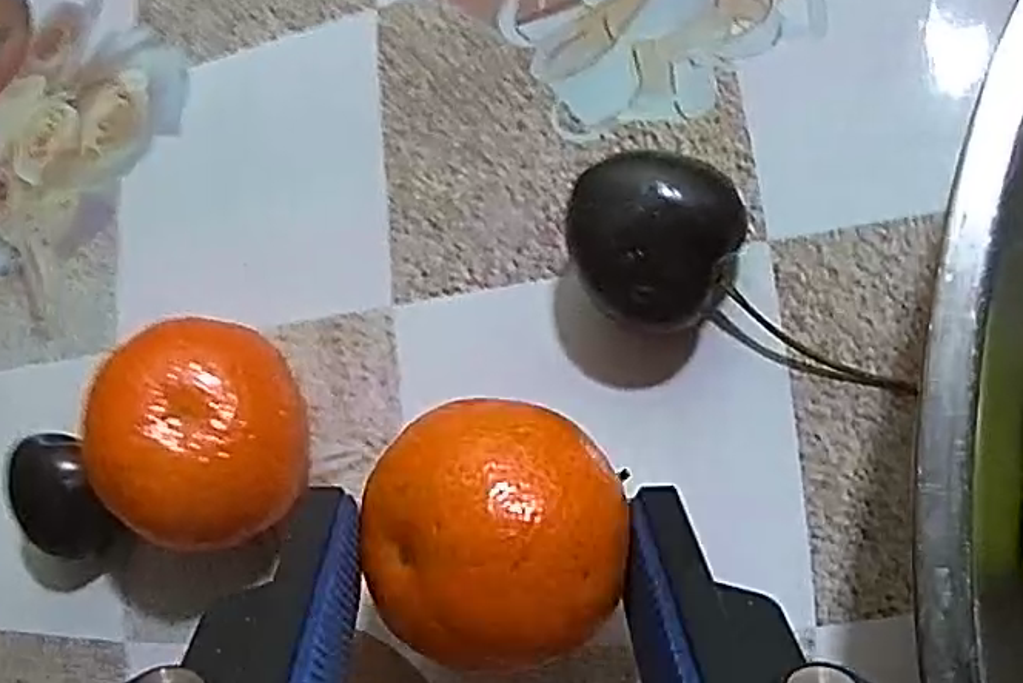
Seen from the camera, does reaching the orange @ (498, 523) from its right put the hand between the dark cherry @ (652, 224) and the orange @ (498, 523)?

yes

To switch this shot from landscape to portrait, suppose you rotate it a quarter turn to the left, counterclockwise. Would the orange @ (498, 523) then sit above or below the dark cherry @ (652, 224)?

below

